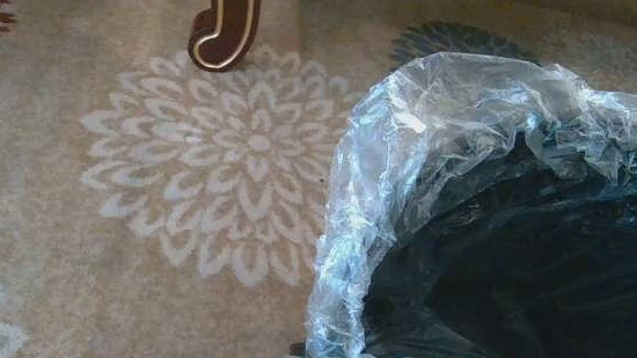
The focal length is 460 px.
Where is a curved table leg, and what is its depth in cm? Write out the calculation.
Location: (224, 30)
Edge pixels: (209, 9), (257, 21)
Span in the image = √((257 - 209)² + (21 - 9)²) = 49 px
Actual span ≈ 6.8 cm
Depth = focal length · actual span / span in the image = 460 · 6.8 / 49 = 63.8 cm
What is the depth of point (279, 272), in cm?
52.9
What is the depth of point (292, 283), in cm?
52.4
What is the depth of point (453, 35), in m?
0.906
